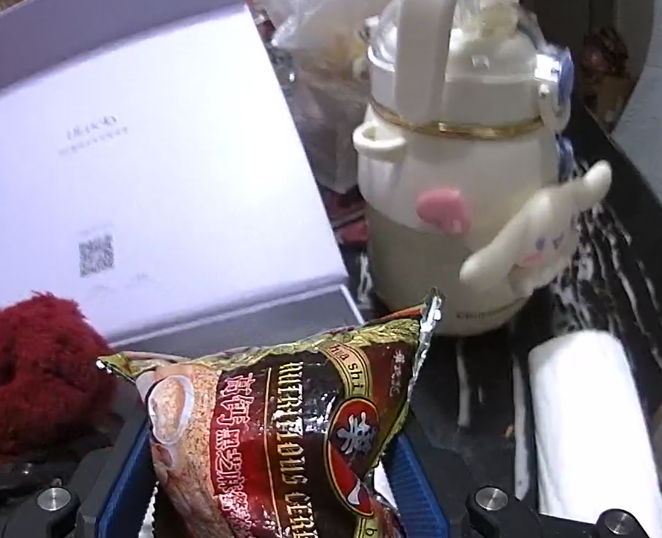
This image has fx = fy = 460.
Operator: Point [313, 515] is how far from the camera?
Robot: 84 mm.
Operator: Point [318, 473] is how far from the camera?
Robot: 85 mm.
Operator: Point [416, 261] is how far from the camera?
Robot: 201 mm.
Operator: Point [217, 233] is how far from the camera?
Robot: 206 mm.
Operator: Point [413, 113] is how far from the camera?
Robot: 162 mm.
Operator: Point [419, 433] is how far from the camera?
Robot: 100 mm.
